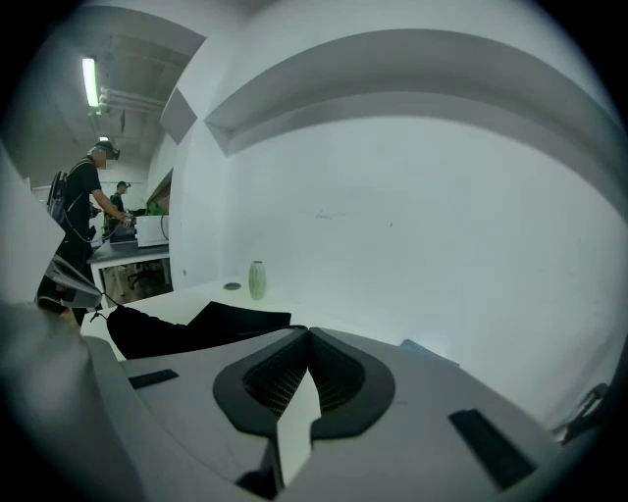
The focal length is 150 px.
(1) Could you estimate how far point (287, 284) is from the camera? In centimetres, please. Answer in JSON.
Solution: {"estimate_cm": 47.9}
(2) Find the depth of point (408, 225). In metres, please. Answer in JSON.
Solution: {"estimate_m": 0.289}
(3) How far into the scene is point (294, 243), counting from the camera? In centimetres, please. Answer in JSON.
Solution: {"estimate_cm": 44.5}
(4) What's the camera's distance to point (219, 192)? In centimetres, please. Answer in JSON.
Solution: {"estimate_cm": 64.0}
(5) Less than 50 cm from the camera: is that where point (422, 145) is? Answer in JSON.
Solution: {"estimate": true}
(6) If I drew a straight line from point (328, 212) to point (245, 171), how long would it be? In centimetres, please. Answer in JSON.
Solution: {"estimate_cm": 40.8}
